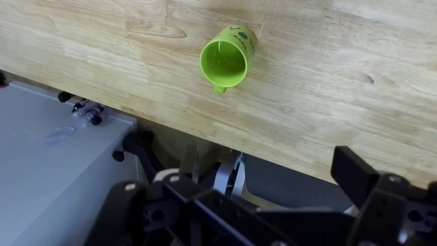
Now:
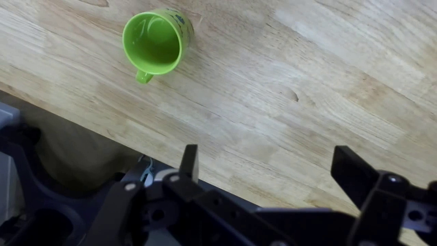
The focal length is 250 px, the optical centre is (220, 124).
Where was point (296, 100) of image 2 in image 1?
[371, 82]
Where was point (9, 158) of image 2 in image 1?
[135, 156]
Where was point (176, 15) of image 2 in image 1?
[239, 33]
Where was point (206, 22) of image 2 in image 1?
[267, 29]
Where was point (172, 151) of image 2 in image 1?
[255, 144]
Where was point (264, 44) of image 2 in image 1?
[327, 36]
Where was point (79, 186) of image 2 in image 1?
hidden
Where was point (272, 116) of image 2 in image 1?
[347, 101]
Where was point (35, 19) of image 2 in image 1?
[139, 58]
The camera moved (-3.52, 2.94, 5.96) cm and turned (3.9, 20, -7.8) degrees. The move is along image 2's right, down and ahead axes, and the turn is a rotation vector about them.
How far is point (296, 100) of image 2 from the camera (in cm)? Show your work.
In image 1: (371, 82)
Lens distortion: small
Corrected for the turn = (371, 82) rotated by (-3.9, -20, 7.8) degrees = (271, 116)
Disparity in x = 271 - 296 = -25 px
Pixels from centre = 271 - 220 = 51 px
Depth = (focal length * move right - pixels from centre * move ahead) / disparity = (250 * (-3.52) - 51 * 5.96) / (-25) = (-880 - 303.96) / (-25) = -1183.96 / (-25) = 47.4 cm
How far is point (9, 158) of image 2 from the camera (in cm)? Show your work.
In image 1: (135, 156)
Lens distortion: small
Corrected for the turn = (135, 156) rotated by (-3.9, -20, 7.8) degrees = (11, 161)
Disparity in y = 161 - 158 = 3 px, too small to triangulate
Estimated depth ~ 140.5 cm
